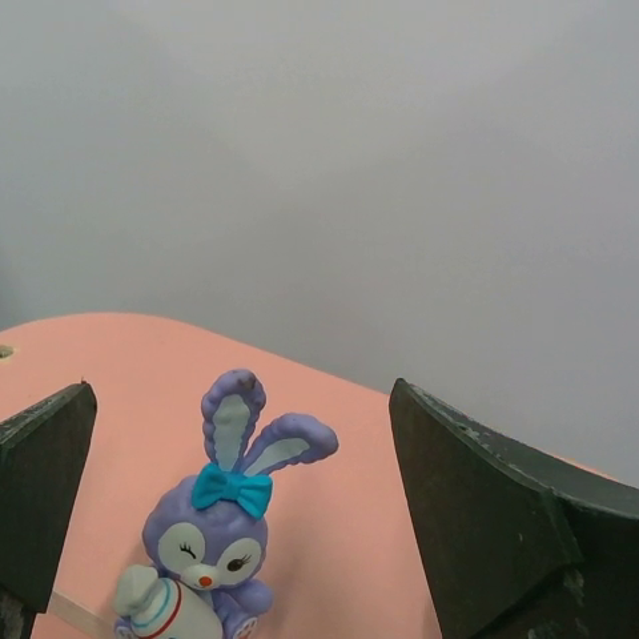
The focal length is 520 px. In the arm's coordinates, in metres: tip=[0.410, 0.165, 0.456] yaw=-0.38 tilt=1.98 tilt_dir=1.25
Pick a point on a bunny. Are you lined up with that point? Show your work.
Bunny: at (207, 526)
Going straight down, the gripper lands at: (213, 576)
Error right in the picture ≈ -0.006 m
Error up in the picture ≈ -0.023 m, after correcting for the viewing angle (in raw pixels, the point is above the landing spot)
Picture right, in the arm's axes = (cos(yaw), sin(yaw)) = (cos(-0.38), sin(-0.38)) = (0.929, -0.371)
Picture up, in the arm's axes = (-sin(yaw), cos(yaw)) = (0.371, 0.929)
Move = error right × picture right + error up × picture up = -0.006 × (0.929, -0.371) + (-0.023) × (0.371, 0.929) = (-0.014, -0.019) m
New position = tip + move = (0.410, 0.165) + (-0.014, -0.019) = (0.396, 0.146) m
Length of the move = √((-0.014)² + (-0.019)²) = 0.024 m
Lined up (within 0.02 m)? 0.024 ≥ 0.02, so no
